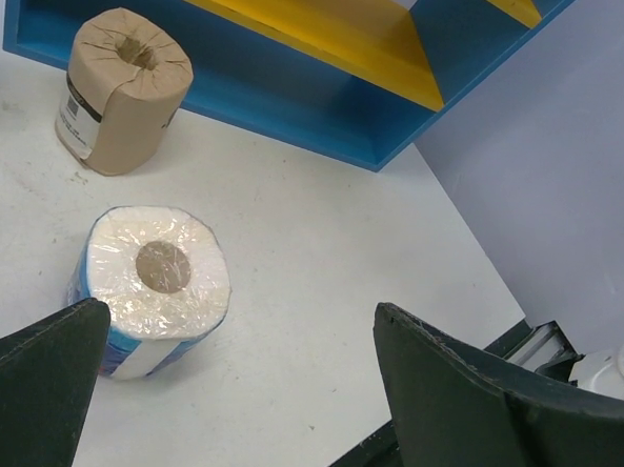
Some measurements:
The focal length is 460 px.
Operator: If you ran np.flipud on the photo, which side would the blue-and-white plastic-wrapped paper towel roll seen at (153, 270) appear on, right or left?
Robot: Left.
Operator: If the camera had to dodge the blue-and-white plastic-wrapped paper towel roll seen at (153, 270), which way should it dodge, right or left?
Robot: Right.
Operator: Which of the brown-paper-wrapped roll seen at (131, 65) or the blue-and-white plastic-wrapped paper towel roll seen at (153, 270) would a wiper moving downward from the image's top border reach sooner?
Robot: The brown-paper-wrapped roll.
